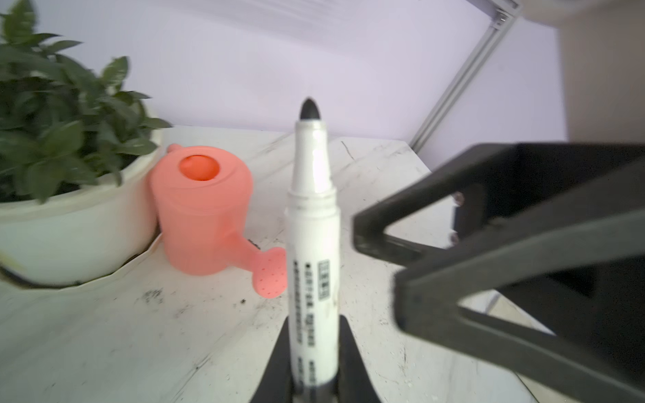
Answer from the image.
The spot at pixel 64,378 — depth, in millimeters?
197 mm
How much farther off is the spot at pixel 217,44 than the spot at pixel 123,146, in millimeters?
209 mm
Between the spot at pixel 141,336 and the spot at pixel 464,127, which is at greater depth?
The spot at pixel 464,127
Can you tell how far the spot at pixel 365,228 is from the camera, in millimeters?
99 mm
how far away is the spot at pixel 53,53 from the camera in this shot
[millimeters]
169 mm
